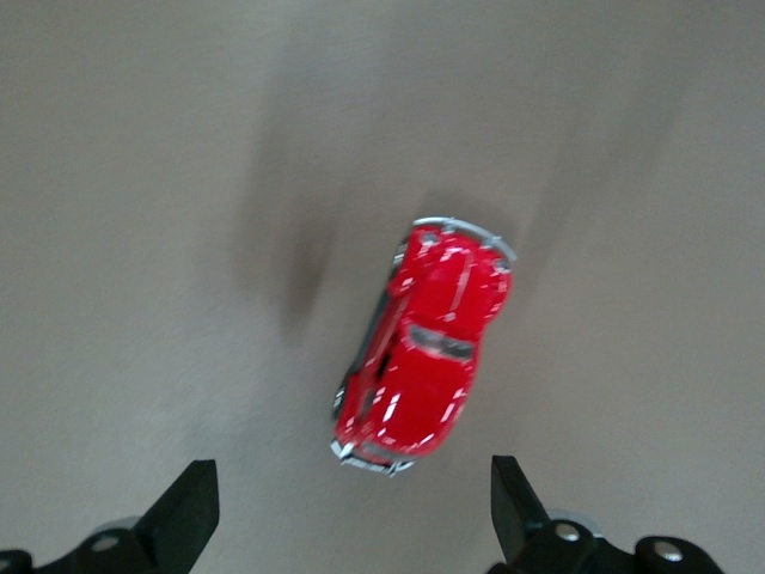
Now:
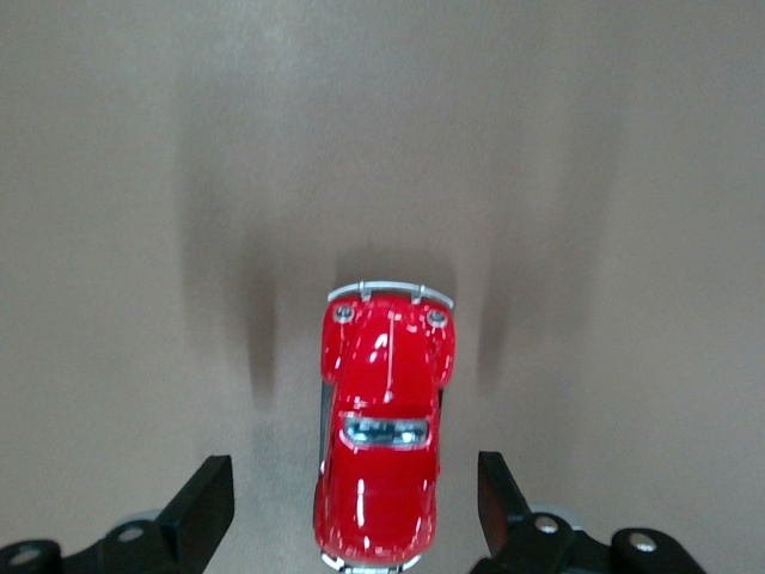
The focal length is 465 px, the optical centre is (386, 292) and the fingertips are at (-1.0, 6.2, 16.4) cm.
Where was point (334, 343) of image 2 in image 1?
[409, 262]
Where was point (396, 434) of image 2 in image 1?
[447, 348]
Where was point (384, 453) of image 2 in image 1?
[432, 361]
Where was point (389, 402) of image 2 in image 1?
[449, 321]
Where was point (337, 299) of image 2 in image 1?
[423, 226]
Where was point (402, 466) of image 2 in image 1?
[443, 376]
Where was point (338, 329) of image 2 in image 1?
[417, 252]
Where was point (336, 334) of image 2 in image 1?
[414, 255]
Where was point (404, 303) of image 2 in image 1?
[477, 244]
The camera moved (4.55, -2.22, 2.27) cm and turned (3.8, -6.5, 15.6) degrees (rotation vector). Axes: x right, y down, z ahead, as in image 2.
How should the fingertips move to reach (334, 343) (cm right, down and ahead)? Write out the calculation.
Same point in image 1: (409, 262)
Lens distortion: small
Corrected for the turn = (409, 262) rotated by (-3.8, 6.5, -15.6) degrees = (457, 280)
Parallax in x = 457 - 334 = 123 px
Pixels from centre = 457 - 386 = 71 px
Depth = (focal length * move right - pixels from centre * move ahead) / parallax = (465 * 4.55 - 71 * 2.27) / 123 = (2115.75 - 161.17) / 123 = 1954.58 / 123 = 15.9 cm
Right of the camera = (x - centre x) * depth / focal length = (334 - 386) * 15.9 / 465 = -1.8 cm
Down from the camera = (y - centre y) * depth / focal length = (343 - 292) * 15.9 / 465 = 1.7 cm
Offset = (right, down, depth) - fingertips = (-1.8, 1.7, 15.9) - (-1.0, 6.2, 16.4) = (-0.8, -4.5, -0.5) cm
Would closing now pinch that exact spot? no
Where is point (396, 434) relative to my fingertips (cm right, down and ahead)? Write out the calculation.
Same point in image 1: (447, 348)
Lens distortion: small
Corrected for the turn = (447, 348) rotated by (-3.8, 6.5, -15.6) degrees = (520, 354)
Parallax in x = 520 - 396 = 124 px
Pixels from centre = 520 - 386 = 134 px
Depth = (focal length * move right - pixels from centre * move ahead) / parallax = (465 * 4.55 - 134 * 2.27) / 124 = (2115.75 - 304.18) / 124 = 1811.57 / 124 = 14.6 cm
Right of the camera = (x - centre x) * depth / focal length = (396 - 386) * 14.6 / 465 = 0.3 cm
Down from the camera = (y - centre y) * depth / focal length = (434 - 292) * 14.6 / 465 = 4.5 cm
Offset = (right, down, depth) - fingertips = (0.3, 4.5, 14.6) - (-1.0, 6.2, 16.4) = (1.3, -1.7, -1.8) cm
Would closing now pinch that exact spot? no
